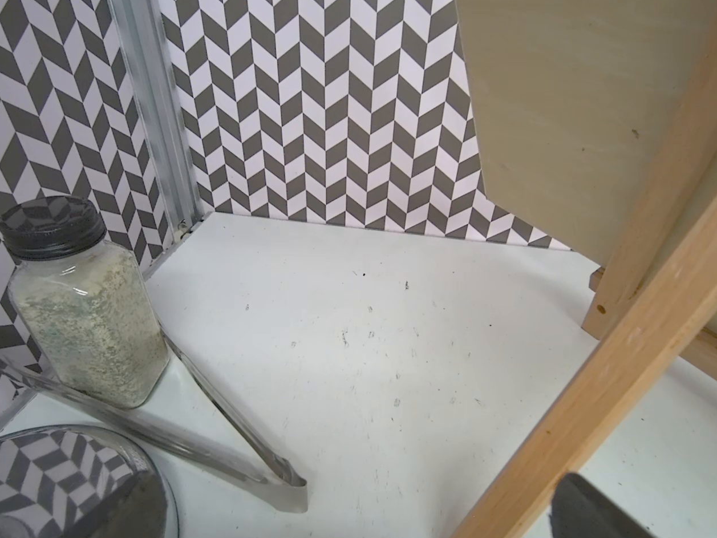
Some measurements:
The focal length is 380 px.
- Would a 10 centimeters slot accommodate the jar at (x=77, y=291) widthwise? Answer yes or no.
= Yes
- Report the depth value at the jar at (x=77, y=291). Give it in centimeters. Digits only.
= 22.3
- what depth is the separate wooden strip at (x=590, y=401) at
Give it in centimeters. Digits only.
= 13.9
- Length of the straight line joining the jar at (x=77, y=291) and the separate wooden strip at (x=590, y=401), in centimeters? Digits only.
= 25.7
